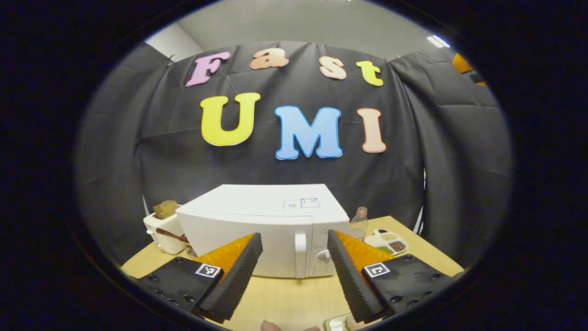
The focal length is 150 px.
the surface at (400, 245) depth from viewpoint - 0.389 m
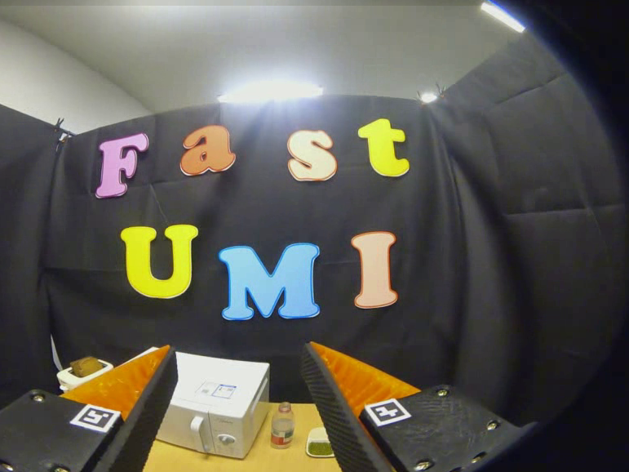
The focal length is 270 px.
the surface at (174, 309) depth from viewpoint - 0.784 m
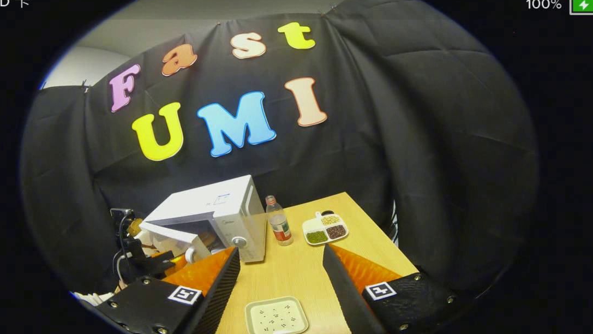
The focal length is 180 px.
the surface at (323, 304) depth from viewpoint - 0.305 m
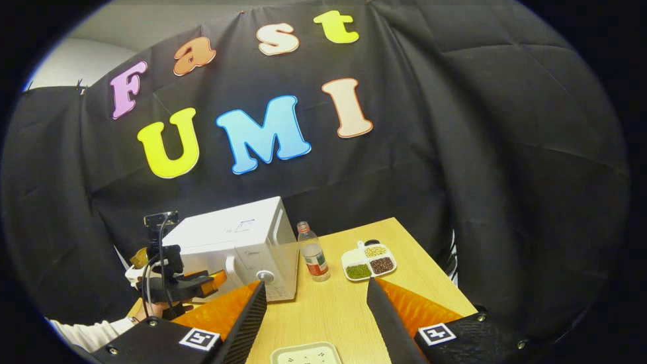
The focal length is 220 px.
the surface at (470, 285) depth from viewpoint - 0.615 m
